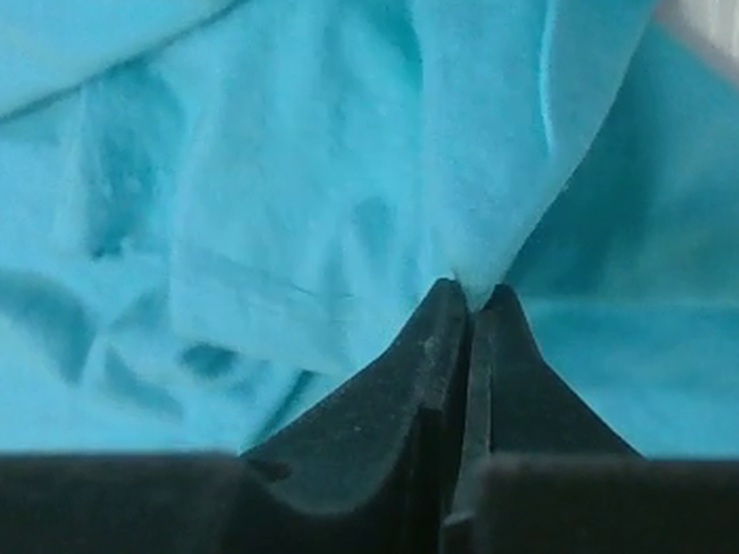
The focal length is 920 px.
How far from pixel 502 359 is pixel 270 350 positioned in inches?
4.67

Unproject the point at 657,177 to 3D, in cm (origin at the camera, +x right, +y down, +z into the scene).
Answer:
(5.6, -1.9, 17.1)

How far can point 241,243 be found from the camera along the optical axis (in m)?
0.214

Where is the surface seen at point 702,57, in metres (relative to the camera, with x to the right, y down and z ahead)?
(0.063, -0.042, 0.164)

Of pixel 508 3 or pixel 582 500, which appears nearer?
pixel 582 500

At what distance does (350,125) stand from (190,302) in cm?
6.1

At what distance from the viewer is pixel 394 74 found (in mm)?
185

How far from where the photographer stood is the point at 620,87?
0.169 meters

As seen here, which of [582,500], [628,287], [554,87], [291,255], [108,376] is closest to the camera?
[582,500]

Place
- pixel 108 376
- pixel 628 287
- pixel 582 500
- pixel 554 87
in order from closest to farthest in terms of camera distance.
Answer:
pixel 582 500 → pixel 554 87 → pixel 628 287 → pixel 108 376

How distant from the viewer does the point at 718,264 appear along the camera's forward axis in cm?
17.1

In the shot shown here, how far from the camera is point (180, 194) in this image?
0.217 meters

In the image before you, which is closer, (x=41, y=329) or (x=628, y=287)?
(x=628, y=287)

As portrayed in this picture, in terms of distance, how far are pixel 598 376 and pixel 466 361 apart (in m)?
0.089

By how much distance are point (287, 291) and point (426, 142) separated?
59 mm

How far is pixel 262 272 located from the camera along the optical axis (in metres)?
0.214

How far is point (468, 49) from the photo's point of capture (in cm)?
16.3

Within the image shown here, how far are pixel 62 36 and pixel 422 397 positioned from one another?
0.147 meters

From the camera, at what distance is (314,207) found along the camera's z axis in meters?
0.203

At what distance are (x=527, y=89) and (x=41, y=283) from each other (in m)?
0.152

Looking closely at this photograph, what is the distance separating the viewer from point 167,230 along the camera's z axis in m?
0.228

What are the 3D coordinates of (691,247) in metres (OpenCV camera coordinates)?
(0.063, -0.006, 0.172)

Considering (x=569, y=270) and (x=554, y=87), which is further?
(x=569, y=270)
